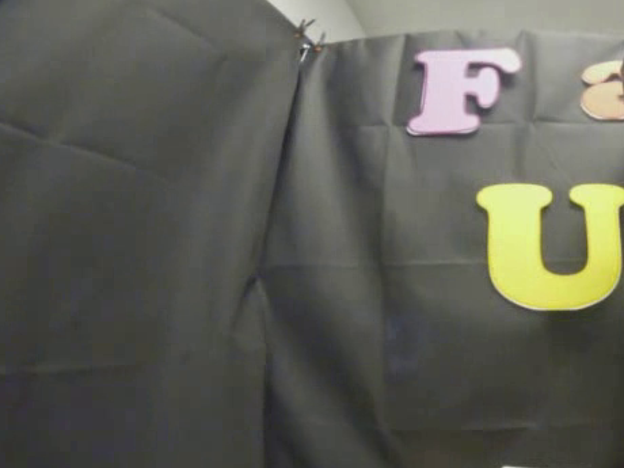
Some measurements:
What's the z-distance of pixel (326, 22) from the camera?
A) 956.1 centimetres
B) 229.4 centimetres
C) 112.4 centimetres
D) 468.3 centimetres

B

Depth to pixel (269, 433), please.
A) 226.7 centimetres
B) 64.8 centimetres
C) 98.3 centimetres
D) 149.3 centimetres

C

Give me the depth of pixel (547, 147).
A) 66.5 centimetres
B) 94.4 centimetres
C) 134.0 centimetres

B

